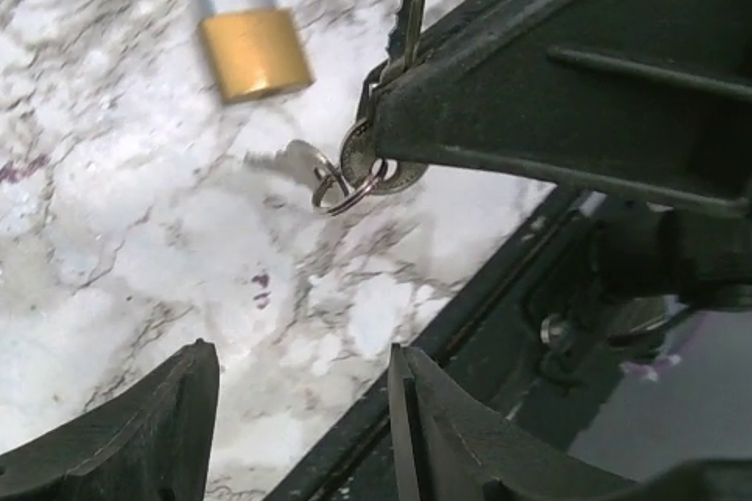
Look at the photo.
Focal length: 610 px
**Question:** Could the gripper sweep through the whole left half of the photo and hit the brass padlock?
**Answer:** Yes

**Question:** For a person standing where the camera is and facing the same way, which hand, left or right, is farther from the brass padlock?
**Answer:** Right

